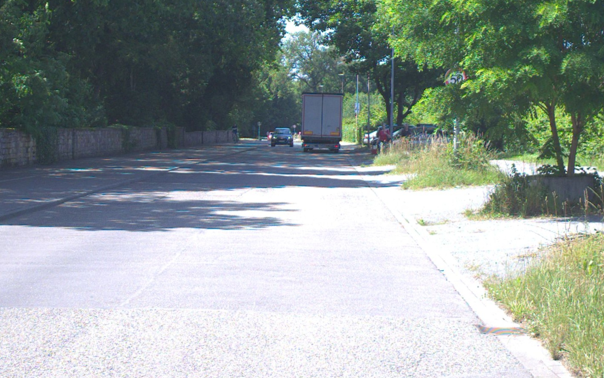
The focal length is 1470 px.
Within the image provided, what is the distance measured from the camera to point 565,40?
23.2m

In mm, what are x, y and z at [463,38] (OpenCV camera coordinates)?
(2766, -2555, 25218)

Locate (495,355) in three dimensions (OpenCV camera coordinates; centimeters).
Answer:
(132, 113, 1009)

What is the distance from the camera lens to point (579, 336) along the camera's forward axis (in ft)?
31.6

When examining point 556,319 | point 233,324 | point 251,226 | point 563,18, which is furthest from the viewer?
point 251,226

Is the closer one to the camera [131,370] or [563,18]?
[131,370]

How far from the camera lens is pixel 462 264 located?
17.4m

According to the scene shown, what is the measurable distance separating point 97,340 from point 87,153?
47258 millimetres

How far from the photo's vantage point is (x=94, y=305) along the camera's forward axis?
12.4 meters

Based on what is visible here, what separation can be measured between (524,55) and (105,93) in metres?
47.0

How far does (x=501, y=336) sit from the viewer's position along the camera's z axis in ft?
37.1

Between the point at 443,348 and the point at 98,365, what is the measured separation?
2485 mm

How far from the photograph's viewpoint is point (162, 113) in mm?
79459

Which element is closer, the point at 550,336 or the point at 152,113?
the point at 550,336

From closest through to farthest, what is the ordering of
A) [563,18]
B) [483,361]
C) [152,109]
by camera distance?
[483,361] → [563,18] → [152,109]

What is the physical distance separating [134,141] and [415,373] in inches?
2452

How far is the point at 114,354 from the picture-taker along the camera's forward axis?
963 cm

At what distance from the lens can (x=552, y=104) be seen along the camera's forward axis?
78.2 feet

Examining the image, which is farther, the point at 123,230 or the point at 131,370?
the point at 123,230

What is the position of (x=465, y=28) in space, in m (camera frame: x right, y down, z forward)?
(2.69, -2.63, 24.20)

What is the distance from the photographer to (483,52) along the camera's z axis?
24674 millimetres

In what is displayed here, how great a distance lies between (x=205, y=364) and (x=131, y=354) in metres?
0.56

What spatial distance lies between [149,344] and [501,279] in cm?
610
